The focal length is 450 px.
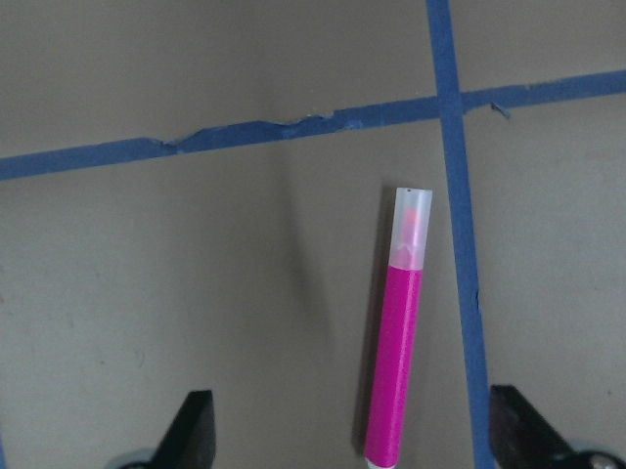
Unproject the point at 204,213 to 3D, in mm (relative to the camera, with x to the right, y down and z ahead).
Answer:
(-53, -8, 211)

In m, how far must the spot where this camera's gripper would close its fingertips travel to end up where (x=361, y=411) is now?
0.07

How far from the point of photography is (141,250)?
21.3 cm

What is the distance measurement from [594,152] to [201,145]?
7.06 inches

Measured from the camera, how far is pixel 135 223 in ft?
0.69

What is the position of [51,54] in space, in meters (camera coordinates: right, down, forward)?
(-0.121, -0.080, 0.203)

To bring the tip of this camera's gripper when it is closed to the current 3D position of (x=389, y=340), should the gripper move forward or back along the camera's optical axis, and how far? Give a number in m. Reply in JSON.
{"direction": "forward", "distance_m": 0.045}

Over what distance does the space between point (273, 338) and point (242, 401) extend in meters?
0.04

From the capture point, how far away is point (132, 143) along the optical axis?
0.21 meters

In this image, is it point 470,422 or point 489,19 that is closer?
point 489,19

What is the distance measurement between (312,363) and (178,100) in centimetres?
13.9

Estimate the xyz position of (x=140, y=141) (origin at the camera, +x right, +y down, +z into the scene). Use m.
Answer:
(-0.082, -0.041, 0.207)

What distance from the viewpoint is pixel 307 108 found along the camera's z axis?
20.5cm

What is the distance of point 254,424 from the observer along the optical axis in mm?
222

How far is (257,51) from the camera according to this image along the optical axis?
0.20 m

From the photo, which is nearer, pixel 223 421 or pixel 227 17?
pixel 227 17

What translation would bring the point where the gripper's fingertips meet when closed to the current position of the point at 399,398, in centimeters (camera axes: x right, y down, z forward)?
(2.6, 1.6, 4.7)

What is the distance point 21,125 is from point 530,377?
26.8 cm

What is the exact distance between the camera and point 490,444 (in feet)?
0.48

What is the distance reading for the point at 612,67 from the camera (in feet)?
0.66

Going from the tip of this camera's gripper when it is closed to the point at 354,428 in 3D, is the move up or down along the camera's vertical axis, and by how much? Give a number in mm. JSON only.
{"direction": "down", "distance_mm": 37}

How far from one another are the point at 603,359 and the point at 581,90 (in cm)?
12.7

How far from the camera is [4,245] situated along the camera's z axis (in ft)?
0.70

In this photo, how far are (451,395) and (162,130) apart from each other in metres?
0.19

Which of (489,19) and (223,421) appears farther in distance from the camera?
(223,421)
